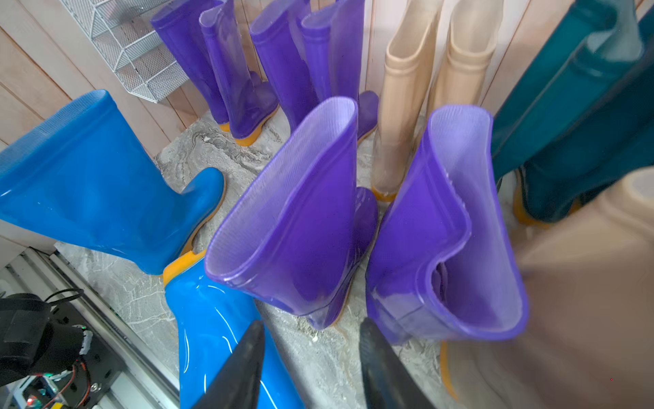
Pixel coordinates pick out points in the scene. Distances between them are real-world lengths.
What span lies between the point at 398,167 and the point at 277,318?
0.308m

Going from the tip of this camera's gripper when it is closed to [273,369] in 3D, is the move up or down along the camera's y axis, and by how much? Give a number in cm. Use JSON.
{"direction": "down", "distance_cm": 15.5}

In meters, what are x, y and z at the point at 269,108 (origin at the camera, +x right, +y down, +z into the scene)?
(-0.124, -0.246, 0.647)

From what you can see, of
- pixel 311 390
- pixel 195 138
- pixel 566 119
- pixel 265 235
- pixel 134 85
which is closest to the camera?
pixel 265 235

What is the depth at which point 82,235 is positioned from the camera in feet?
0.940

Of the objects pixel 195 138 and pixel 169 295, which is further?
pixel 195 138

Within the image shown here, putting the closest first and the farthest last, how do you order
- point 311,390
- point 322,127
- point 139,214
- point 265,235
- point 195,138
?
point 265,235, point 322,127, point 311,390, point 139,214, point 195,138

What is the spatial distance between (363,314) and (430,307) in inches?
10.62

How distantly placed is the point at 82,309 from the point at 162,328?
0.543 feet

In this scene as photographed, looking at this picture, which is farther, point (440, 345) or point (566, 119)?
point (440, 345)

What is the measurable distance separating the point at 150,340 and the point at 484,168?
1.644 feet

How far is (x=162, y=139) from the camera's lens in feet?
2.299

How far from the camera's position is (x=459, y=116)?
17.4 cm

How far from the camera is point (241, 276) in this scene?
5.20 inches

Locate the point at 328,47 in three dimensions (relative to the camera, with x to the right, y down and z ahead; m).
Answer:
(0.022, -0.205, 0.327)

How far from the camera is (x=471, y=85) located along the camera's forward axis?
0.815 ft

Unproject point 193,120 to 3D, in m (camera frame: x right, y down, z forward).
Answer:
(-0.400, -0.251, 0.760)

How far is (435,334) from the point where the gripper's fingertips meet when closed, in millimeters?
86

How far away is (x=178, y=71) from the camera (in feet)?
1.833

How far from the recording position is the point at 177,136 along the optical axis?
69.6 cm

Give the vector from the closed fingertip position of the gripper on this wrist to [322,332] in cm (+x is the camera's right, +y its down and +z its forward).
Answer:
(1.3, 13.5, 25.3)

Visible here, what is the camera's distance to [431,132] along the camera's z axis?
0.168m

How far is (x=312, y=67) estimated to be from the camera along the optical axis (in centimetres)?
34.7

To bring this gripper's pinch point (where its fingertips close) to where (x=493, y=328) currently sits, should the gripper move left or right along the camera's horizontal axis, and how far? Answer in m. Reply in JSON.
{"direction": "right", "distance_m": 0.081}

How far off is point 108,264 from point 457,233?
0.614 metres

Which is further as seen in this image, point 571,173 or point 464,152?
point 571,173

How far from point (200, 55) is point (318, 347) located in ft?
1.938
